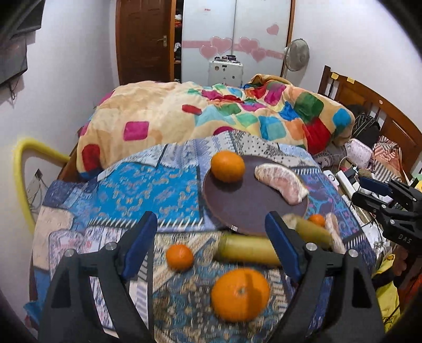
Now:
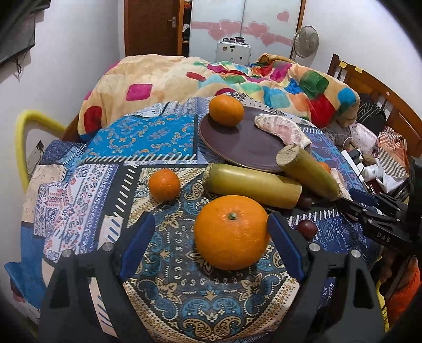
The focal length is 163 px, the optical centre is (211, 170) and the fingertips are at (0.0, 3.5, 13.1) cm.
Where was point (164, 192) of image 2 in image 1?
[180, 263]
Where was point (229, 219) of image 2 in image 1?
[239, 294]
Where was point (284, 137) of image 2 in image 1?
[283, 191]
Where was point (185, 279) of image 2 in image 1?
[206, 327]
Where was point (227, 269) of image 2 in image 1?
[237, 321]
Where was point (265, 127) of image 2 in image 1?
[265, 180]
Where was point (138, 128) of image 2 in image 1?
[142, 187]
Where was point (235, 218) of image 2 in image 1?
[243, 293]
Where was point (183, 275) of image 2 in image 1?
[204, 324]
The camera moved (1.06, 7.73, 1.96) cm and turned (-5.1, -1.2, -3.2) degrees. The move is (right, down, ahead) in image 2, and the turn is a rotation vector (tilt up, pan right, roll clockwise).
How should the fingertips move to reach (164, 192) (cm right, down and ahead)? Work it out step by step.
Match in image 1: (180, 263)
Lens distortion: too large to triangulate
Estimated depth: about 16.7 cm
Right of the camera: about -5.0 cm
Down from the camera: about 2.3 cm
Offset = (right, down, depth) - fingertips = (-5.0, 2.3, 16.7) - (0.0, 3.5, 13.1) = (-5.0, -1.2, 3.6) cm
Is that point where the fingertips would close? no
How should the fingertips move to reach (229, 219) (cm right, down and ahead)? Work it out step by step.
Match in image 1: (239, 294)
Lens distortion: too large to triangulate
Estimated depth: about 11.7 cm
Right of the camera: about 1.4 cm
Down from the camera: about 3.7 cm
Offset = (right, down, depth) - fingertips = (1.4, 3.7, 11.7) - (0.0, 3.5, 13.1) = (1.4, 0.2, -1.4) cm
Is that point where the fingertips would close? yes
